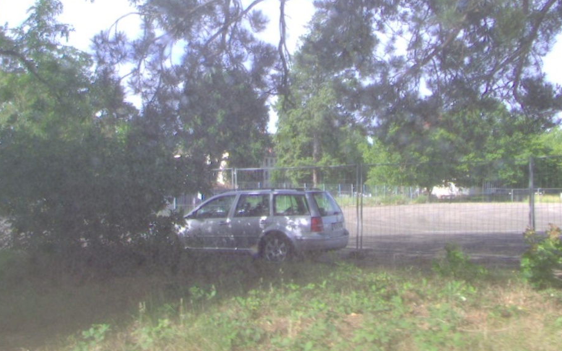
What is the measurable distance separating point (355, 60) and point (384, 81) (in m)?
1.19

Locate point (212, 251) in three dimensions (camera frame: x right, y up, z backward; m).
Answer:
(-1.32, -1.41, -11.57)

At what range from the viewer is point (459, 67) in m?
12.6

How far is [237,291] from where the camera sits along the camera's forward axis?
7.69 metres

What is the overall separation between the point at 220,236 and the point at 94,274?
343cm

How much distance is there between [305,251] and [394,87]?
13.8 ft

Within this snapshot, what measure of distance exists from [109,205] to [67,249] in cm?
89

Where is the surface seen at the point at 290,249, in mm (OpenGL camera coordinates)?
(161, -1332, -11275)

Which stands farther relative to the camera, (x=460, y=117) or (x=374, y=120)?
(x=374, y=120)

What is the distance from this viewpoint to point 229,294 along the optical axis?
7.61 metres

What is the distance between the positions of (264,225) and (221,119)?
227 centimetres

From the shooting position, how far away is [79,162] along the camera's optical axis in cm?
787

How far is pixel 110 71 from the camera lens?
8.02 meters

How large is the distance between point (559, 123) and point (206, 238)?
24.8 ft

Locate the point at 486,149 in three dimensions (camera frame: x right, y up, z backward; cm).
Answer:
(424, 50, -1301)

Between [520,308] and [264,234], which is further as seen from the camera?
[264,234]

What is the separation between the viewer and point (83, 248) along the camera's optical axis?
929 cm

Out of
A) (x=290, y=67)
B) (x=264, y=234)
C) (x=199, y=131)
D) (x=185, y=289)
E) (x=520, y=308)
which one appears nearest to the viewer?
(x=520, y=308)

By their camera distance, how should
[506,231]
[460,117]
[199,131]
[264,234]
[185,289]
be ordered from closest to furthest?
[185,289]
[199,131]
[264,234]
[460,117]
[506,231]

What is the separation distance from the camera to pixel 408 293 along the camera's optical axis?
6.98 m

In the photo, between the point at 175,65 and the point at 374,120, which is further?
the point at 374,120

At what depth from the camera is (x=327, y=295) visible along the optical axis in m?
6.71

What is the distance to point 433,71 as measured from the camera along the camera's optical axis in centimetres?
1307
